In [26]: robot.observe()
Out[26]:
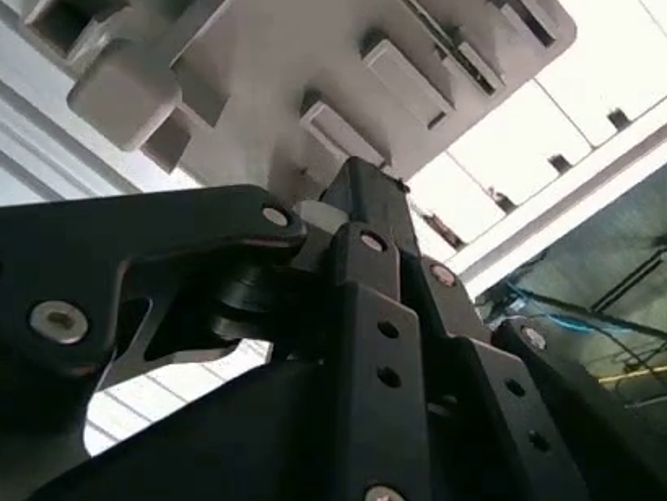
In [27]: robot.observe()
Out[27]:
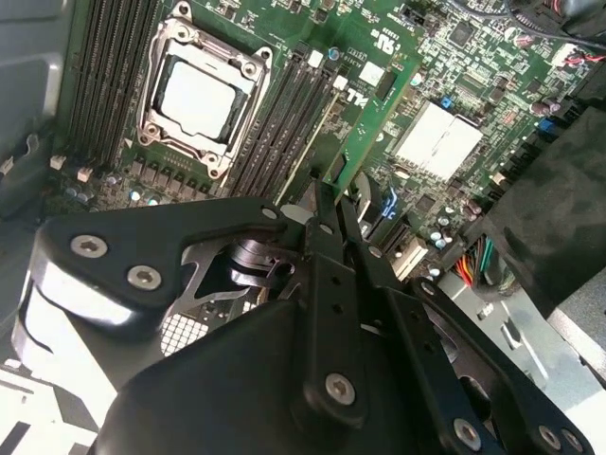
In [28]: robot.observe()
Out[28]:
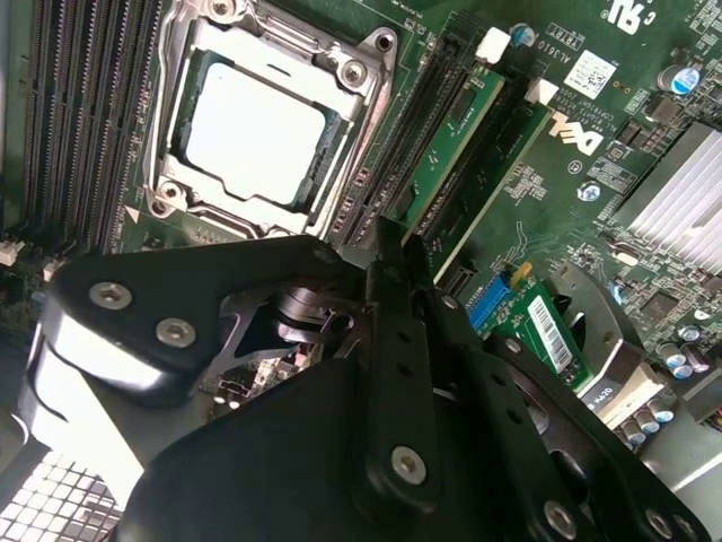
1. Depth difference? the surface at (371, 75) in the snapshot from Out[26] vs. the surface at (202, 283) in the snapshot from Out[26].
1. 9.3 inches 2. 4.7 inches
1. 9.3 inches
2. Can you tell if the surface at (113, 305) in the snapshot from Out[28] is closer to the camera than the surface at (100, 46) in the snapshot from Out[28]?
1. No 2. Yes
2. Yes
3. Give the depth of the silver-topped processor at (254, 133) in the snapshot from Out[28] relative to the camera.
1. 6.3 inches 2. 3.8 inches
1. 6.3 inches
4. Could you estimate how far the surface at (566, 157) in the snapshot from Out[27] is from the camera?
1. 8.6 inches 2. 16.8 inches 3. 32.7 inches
1. 8.6 inches
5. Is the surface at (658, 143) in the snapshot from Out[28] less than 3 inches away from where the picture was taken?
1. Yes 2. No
2. No
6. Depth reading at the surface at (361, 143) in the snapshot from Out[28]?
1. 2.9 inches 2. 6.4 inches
2. 6.4 inches
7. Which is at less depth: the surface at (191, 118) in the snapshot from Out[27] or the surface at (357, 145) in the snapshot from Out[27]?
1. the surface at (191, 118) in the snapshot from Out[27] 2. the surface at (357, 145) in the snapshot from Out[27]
2. the surface at (357, 145) in the snapshot from Out[27]
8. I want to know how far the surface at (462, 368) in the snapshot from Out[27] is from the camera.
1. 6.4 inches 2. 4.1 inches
2. 4.1 inches
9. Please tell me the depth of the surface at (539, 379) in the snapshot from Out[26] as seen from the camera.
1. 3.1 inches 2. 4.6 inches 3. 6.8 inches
2. 4.6 inches
